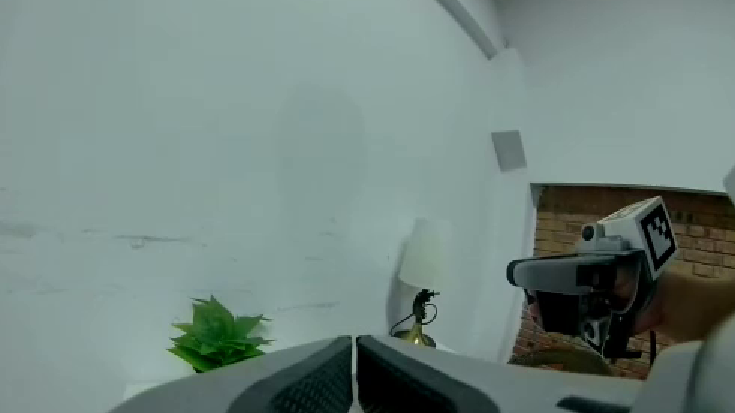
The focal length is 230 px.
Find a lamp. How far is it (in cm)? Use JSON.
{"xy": [425, 253], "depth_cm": 55.6}
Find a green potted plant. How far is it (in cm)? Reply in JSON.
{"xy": [216, 338], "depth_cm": 31.3}
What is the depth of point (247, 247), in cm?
42.6
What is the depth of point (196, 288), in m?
0.37
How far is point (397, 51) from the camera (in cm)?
60.2
